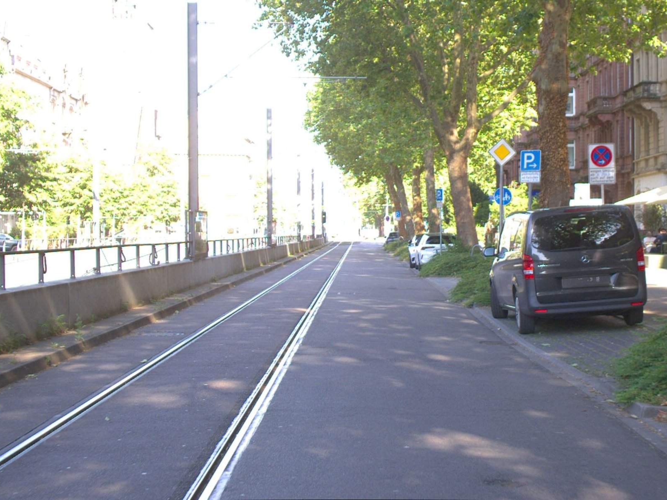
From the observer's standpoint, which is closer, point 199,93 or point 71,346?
point 71,346

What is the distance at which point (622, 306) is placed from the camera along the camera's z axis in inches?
818

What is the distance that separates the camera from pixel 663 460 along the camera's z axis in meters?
10.5

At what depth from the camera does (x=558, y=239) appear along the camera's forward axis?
68.5ft

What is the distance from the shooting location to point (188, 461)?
34.5 feet

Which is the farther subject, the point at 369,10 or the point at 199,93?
the point at 369,10

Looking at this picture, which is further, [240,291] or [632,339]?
[240,291]

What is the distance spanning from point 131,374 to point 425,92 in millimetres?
39489

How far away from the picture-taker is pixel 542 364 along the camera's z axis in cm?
1847

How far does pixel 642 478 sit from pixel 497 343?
12.1 meters

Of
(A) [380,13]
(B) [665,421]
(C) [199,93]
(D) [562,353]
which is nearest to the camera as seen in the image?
(B) [665,421]

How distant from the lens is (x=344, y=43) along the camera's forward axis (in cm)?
5070

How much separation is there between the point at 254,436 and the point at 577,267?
9.95m

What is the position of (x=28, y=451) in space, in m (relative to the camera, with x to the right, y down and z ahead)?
(-2.38, 1.56, 11.17)

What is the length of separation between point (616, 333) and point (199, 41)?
16.7 metres

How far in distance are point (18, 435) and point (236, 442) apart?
2.01 metres

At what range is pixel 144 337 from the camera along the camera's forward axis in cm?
2125

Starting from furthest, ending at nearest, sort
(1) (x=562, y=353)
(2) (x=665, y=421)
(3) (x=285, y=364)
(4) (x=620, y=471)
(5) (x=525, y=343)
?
1. (5) (x=525, y=343)
2. (1) (x=562, y=353)
3. (3) (x=285, y=364)
4. (2) (x=665, y=421)
5. (4) (x=620, y=471)

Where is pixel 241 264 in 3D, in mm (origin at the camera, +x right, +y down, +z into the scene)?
(-2751, 436, 42554)

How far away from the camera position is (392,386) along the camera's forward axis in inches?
609

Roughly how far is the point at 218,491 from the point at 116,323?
12742 millimetres

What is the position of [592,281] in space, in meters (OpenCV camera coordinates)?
(3.76, 0.46, 20.72)

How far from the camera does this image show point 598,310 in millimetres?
20752
